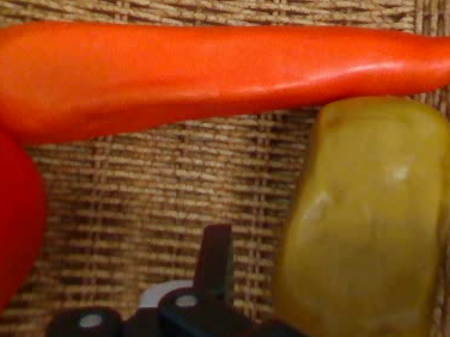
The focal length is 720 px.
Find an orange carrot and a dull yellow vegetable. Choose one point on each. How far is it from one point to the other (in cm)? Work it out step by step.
Orange carrot: at (54, 80), depth: about 23.3 cm
Dull yellow vegetable: at (379, 188), depth: about 22.3 cm
Gap across the image: about 10.8 cm
Depth gap = 23.3 - 22.3 = 1.0 cm
Straight-line distance = sqrt(gap across the image^2 + depth gap^2) = sqrt(10.8^2 + 1.0^2) = 10.8 cm
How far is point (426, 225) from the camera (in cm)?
22.1
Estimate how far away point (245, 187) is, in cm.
26.9
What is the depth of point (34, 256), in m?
0.231
